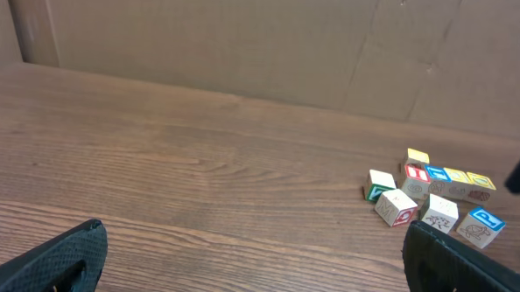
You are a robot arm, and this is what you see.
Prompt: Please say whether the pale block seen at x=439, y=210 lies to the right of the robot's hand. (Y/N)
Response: Y

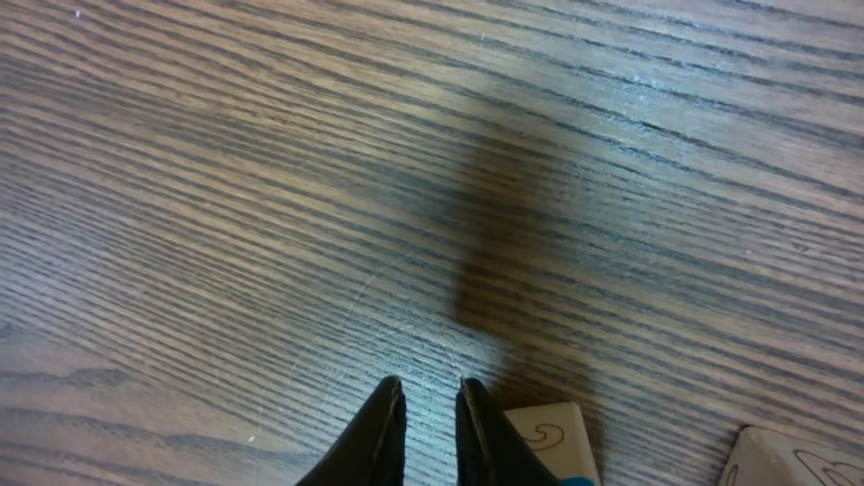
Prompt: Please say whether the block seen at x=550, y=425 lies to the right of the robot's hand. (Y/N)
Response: Y

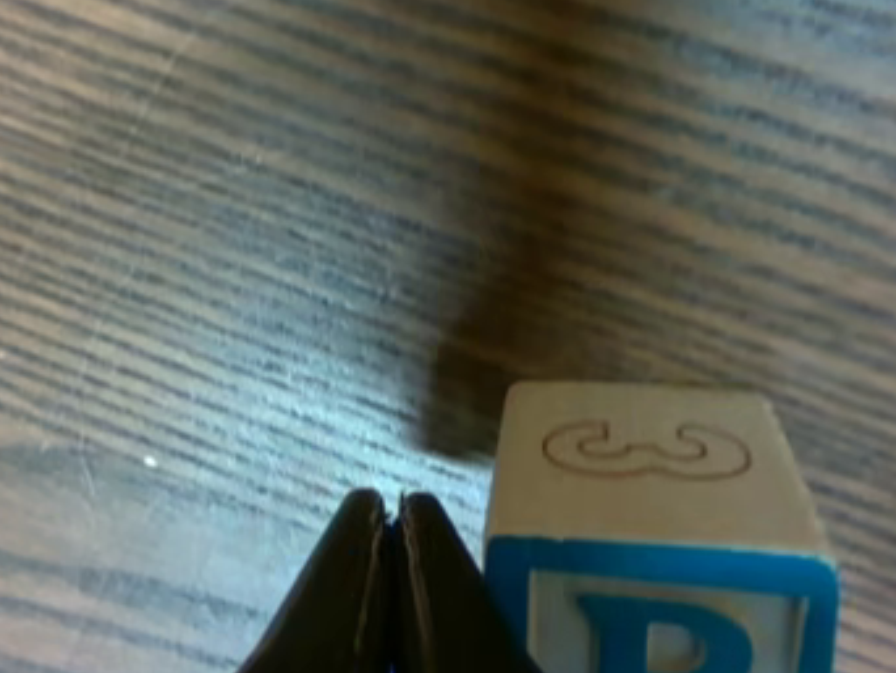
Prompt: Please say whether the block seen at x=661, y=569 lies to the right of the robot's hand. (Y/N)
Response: Y

